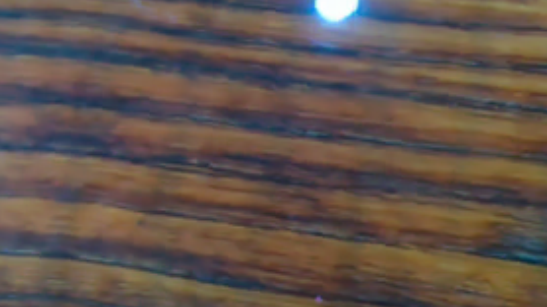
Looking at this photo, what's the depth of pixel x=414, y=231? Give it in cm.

Seen from the camera, pixel x=414, y=231 lies at a depth of 36.7 cm.

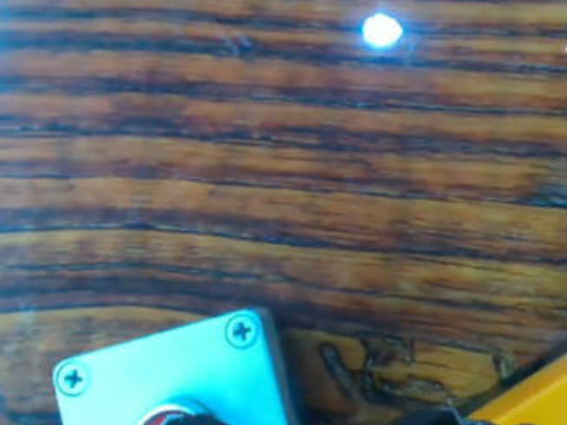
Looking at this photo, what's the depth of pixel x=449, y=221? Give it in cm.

Seen from the camera, pixel x=449, y=221 lies at a depth of 35.2 cm.

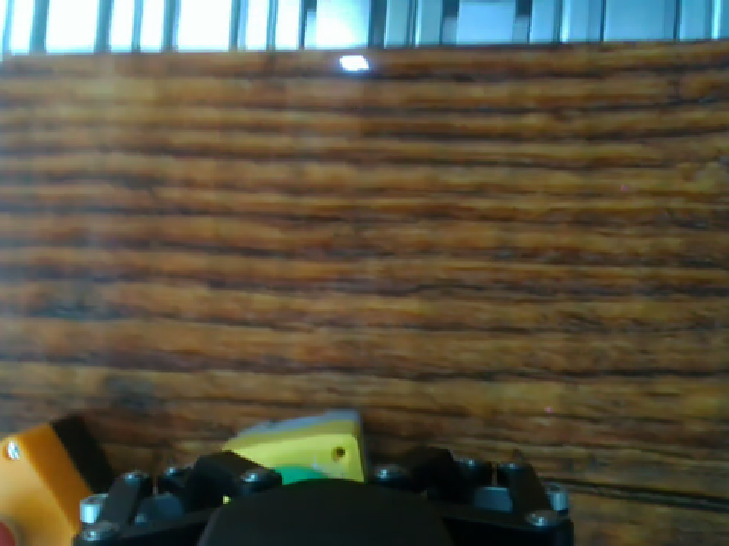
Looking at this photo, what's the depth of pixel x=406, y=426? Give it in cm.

Seen from the camera, pixel x=406, y=426 lies at a depth of 37.8 cm.

